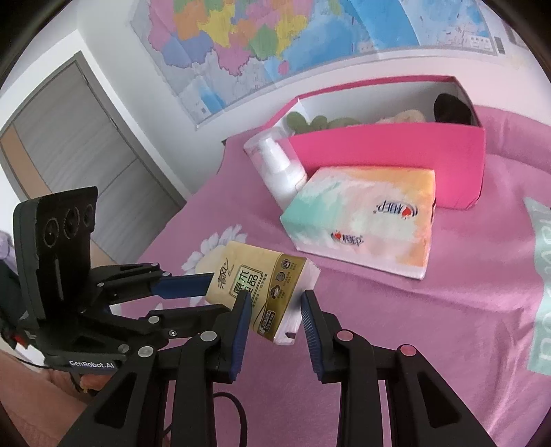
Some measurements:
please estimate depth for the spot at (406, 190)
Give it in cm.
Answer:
13.6
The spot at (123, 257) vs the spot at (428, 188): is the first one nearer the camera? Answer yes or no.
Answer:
no
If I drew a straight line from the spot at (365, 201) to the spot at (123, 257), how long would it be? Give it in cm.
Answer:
154.7
